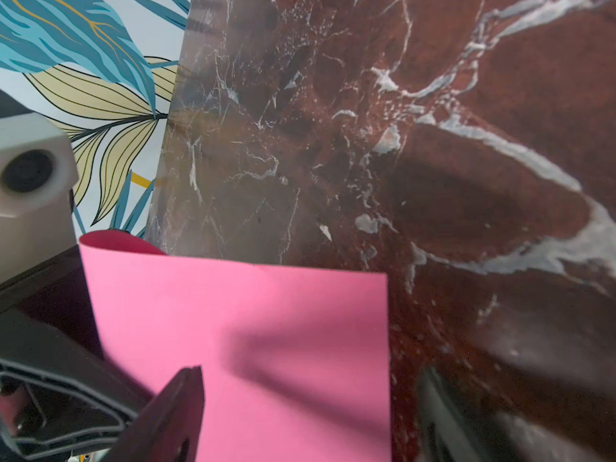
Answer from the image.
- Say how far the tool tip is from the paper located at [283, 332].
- 19 millimetres
